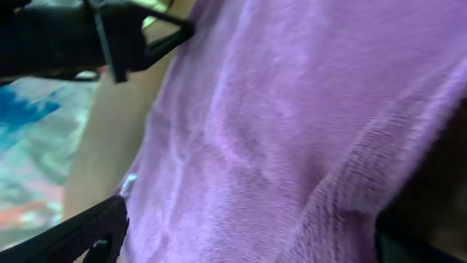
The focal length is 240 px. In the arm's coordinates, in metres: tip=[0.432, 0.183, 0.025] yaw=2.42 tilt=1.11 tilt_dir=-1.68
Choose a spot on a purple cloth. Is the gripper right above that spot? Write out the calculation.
Purple cloth: pixel (314, 90)
Going straight down, the gripper lands at: (286, 220)
Offset right in the image ~ 0.024 m
Offset up in the image ~ 0.062 m
Image right, in the arm's axes = (cos(yaw), sin(yaw)) = (cos(2.42), sin(2.42)) = (-0.751, 0.661)
Image up, in the arm's axes = (-sin(yaw), cos(yaw)) = (-0.661, -0.751)
Move = offset right * image right + offset up * image up = 0.024 * (-0.751, 0.661) + 0.062 * (-0.661, -0.751) = (-0.059, -0.031) m
Target = tip + move = (0.432, 0.183) + (-0.059, -0.031) = (0.373, 0.152) m
Distance to move = sqrt((-0.059)**2 + (-0.031)**2) = 0.067 m
Lined up (within 0.02 m)? 0.067 >= 0.02, so no
